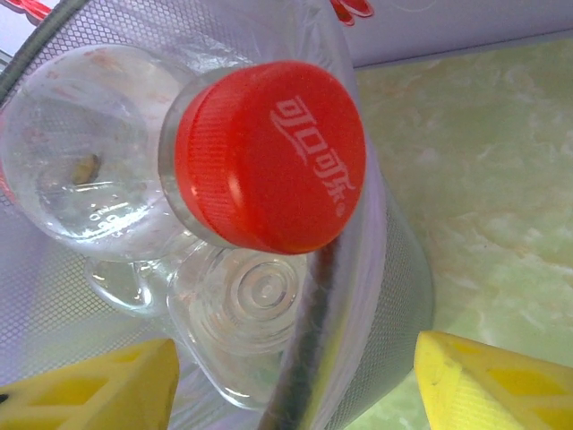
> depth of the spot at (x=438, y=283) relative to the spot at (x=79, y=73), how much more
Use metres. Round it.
Approx. 0.23m.
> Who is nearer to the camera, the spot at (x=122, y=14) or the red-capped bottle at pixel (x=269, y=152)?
The red-capped bottle at pixel (x=269, y=152).
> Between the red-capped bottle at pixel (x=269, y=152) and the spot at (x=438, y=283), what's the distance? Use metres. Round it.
Approx. 0.30m.
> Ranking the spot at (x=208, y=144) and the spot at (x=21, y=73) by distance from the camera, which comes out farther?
The spot at (x=21, y=73).
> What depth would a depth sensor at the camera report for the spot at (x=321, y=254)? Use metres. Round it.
Approx. 0.07m.
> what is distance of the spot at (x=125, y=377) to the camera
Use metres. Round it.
Approx. 0.07m.
